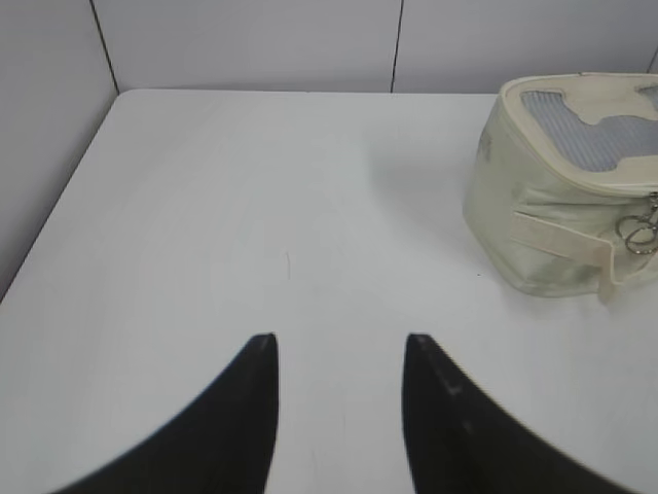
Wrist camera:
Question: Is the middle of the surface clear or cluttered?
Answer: Clear

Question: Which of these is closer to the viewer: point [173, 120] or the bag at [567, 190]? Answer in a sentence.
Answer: It looks like the bag at [567, 190] is nearer.

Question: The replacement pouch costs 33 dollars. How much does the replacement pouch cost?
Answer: 33 dollars

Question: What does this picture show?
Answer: A pale bag with grey panels on top sits at the right of a plain white surface, with two dark gripper fingers reaching in from the bottom.

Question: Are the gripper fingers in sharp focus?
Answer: No, they look blurry.

